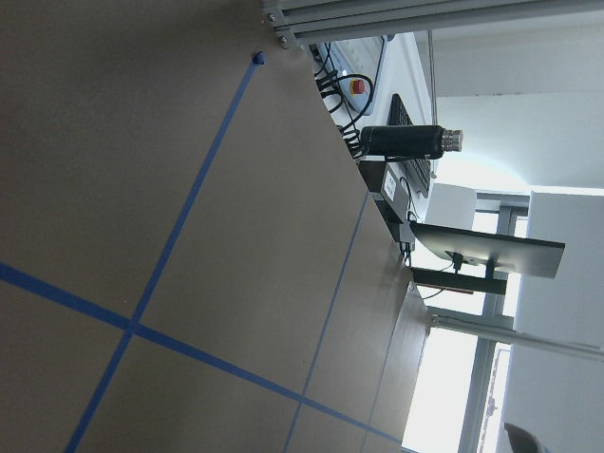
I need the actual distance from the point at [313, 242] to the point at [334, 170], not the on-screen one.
5.0 inches
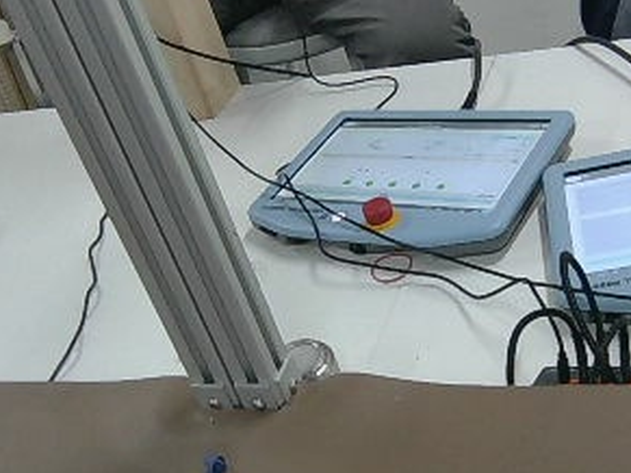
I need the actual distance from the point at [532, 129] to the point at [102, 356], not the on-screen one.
19.0 inches
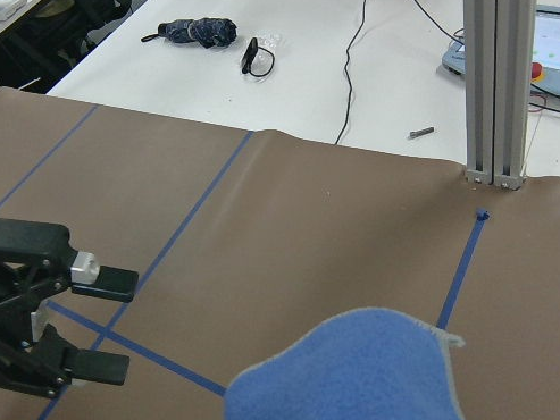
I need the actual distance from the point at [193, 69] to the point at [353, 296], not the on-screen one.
33.0 inches
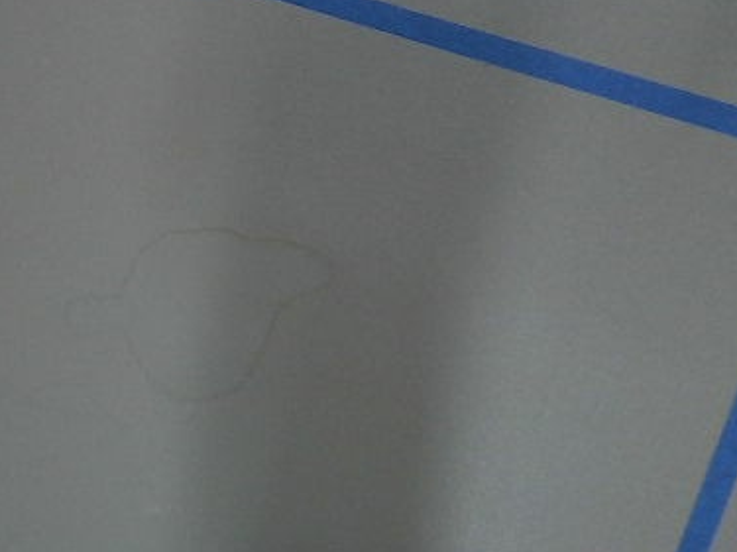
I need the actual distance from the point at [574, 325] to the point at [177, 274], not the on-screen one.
5.9 inches
